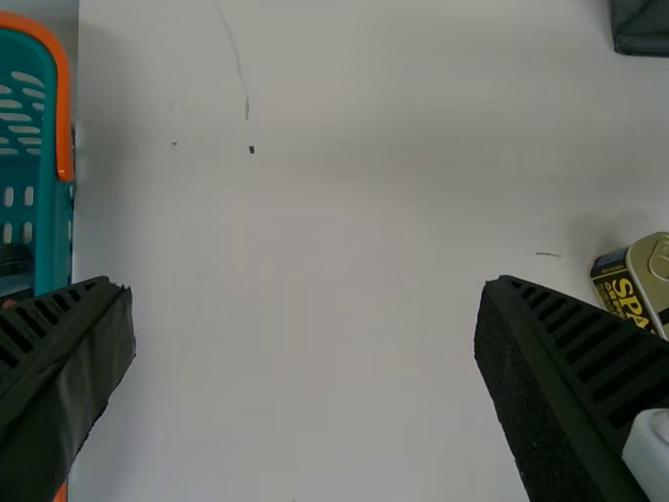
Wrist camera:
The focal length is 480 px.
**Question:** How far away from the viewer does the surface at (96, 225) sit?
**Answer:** 34.2 centimeters

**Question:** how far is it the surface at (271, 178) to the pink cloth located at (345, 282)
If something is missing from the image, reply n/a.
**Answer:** n/a

